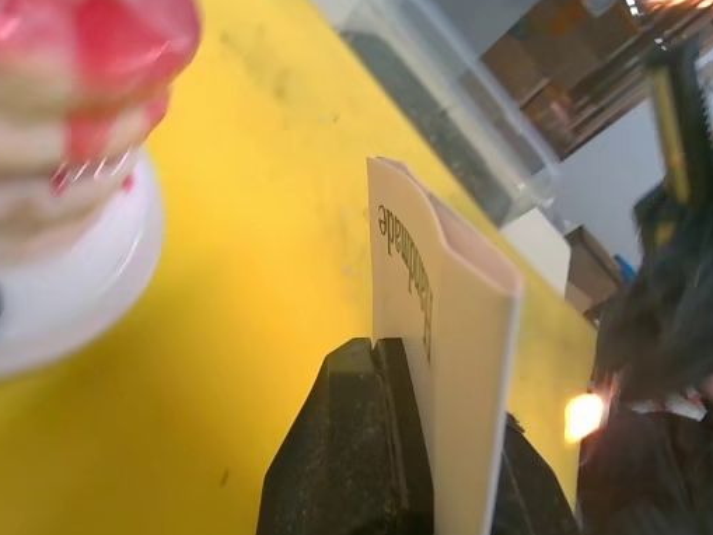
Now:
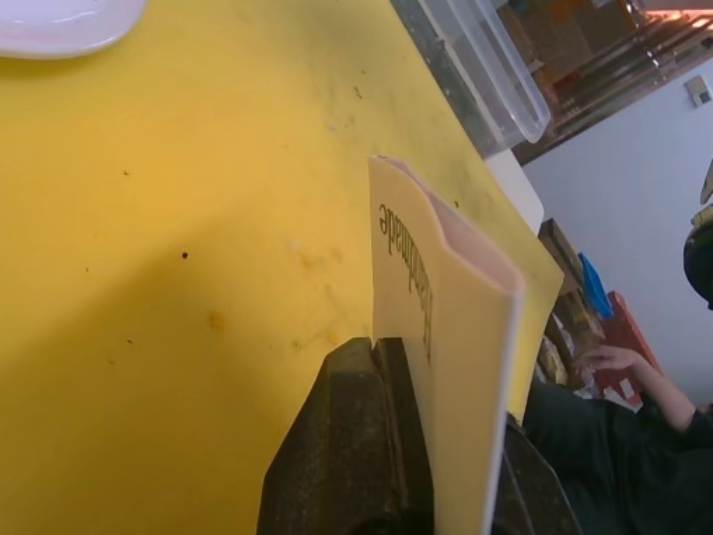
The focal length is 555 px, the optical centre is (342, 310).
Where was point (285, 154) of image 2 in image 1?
[300, 320]
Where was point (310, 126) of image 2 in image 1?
[321, 274]
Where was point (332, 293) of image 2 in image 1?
hidden
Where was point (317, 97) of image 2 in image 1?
[325, 236]
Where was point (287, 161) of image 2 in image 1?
[304, 327]
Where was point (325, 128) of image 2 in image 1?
[337, 268]
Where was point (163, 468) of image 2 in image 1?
out of view
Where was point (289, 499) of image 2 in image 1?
on the gripper
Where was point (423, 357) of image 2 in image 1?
on the gripper
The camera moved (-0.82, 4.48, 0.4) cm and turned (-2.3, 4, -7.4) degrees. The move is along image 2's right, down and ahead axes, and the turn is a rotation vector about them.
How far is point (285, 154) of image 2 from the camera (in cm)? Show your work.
Same point in image 1: (300, 320)
Lens distortion: small
Without the rotation = (300, 320) rotated by (2.3, -4, 7.4) degrees = (261, 290)
Shift in y = 290 - 154 = 136 px
Pixels from centre = 290 - 310 = -20 px
Depth = (focal length · move down - pixels from centre · move ahead) / shift = (555 · 4.48 - (-20) · 0.4) / 136 = (2486.4 - (-8)) / 136 = 2494.4 / 136 = 18.3 cm
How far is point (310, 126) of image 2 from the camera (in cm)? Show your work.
Same point in image 1: (321, 274)
Lens distortion: small
Without the rotation = (321, 274) rotated by (2.3, -4, 7.4) degrees = (288, 246)
Shift in y = 246 - 126 = 120 px
Pixels from centre = 246 - 310 = -64 px
Depth = (focal length · move down - pixels from centre · move ahead) / shift = (555 · 4.48 - (-64) · 0.4) / 120 = (2486.4 - (-25.6)) / 120 = 2512 / 120 = 20.9 cm
